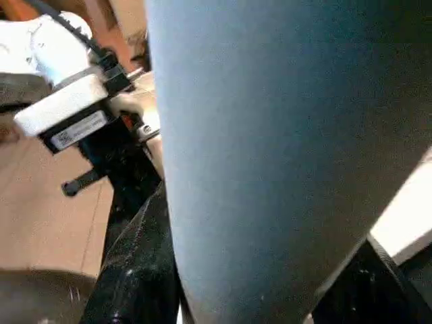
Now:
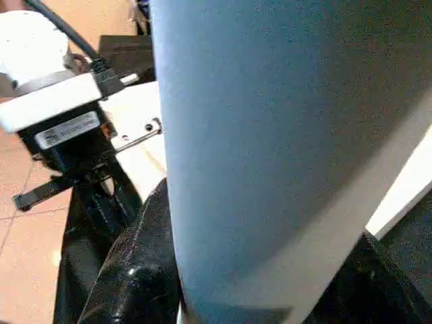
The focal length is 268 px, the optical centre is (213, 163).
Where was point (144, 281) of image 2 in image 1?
on the gripper
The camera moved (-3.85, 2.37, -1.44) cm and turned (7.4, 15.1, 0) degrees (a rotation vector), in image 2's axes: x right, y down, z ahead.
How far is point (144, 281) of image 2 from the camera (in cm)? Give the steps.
Match in image 1: it moves with the camera, so can't triangulate
Estimated depth ≈ 6.4 cm
